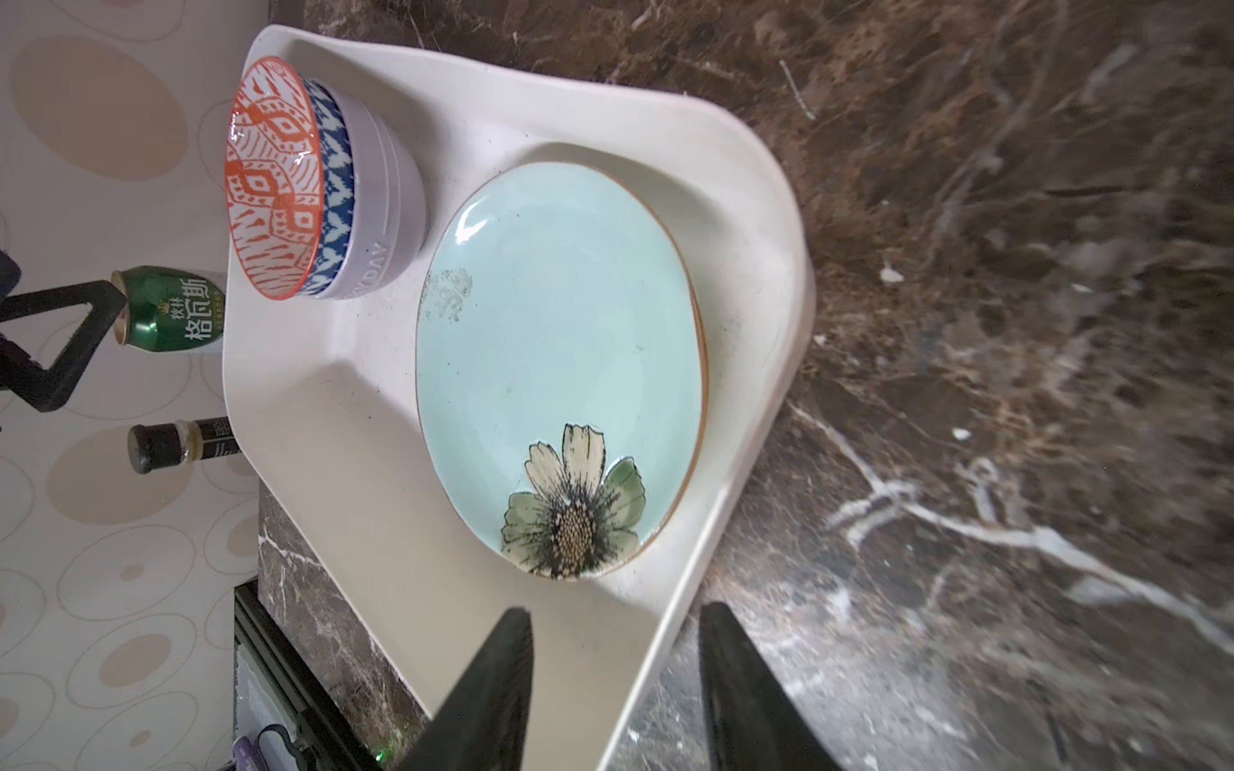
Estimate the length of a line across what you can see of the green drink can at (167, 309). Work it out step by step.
Real size ≈ 6.1 cm
Endpoints: (167, 268), (167, 351)
Size in pixels = 351 - 268 = 83 px
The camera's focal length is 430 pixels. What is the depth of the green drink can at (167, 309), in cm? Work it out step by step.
Depth = focal length · real size / size in pixels = 430 · 6.1 / 83 = 31.6 cm
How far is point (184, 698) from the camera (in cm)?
56.3
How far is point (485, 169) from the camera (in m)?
0.265
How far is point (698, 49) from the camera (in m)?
0.189
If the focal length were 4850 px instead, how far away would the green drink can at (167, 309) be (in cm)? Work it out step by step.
Depth = focal length · real size / size in pixels = 4850 · 6.1 / 83 = 356.4 cm
